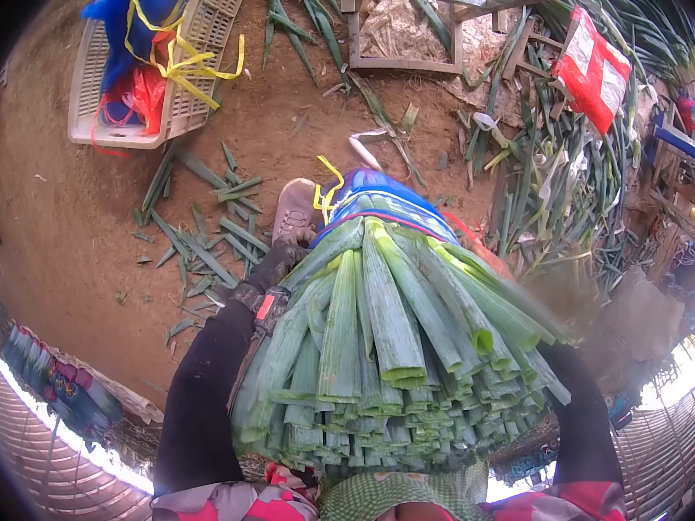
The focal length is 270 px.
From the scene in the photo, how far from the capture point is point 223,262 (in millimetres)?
878

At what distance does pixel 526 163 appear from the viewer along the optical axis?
2.274 feet

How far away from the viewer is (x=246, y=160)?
69.3 cm

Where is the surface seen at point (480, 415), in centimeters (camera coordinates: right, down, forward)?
(14.9, 17.8, 23.9)

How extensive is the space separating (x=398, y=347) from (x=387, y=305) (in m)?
0.046

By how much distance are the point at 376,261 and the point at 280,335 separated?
0.140 m

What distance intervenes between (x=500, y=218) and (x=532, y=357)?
2.333 ft

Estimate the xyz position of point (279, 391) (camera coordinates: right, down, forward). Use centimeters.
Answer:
(-6.6, 12.5, 22.8)

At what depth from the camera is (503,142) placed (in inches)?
25.41

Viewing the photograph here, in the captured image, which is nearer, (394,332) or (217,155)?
(394,332)

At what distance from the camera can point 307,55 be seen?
53.6cm

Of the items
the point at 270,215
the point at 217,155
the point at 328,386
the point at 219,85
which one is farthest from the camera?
the point at 270,215

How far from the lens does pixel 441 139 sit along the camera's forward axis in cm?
68.0

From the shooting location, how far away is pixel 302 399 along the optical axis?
23.6cm

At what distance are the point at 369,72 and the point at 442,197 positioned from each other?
43.6 cm

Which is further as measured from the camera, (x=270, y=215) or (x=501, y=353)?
(x=270, y=215)

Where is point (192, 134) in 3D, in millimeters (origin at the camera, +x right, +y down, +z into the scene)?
(-462, -367, 627)

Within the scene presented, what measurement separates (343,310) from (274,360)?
0.311 ft

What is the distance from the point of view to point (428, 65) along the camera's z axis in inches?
21.48

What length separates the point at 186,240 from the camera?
807 millimetres

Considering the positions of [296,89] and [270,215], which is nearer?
[296,89]

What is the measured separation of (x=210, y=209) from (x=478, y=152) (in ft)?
2.819

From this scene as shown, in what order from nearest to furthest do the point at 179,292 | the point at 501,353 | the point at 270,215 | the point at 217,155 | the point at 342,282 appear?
the point at 501,353, the point at 342,282, the point at 217,155, the point at 270,215, the point at 179,292
